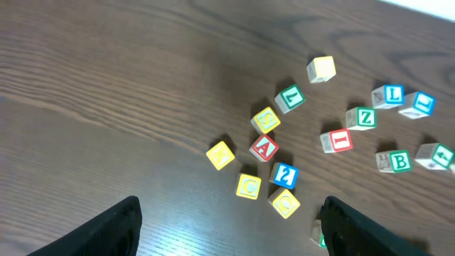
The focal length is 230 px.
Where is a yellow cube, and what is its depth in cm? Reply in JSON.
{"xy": [249, 185], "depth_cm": 32.1}
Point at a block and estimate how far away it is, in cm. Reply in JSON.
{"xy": [321, 70], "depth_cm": 35.1}
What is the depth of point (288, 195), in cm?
32.2
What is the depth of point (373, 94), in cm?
37.9
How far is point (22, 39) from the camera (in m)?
0.365
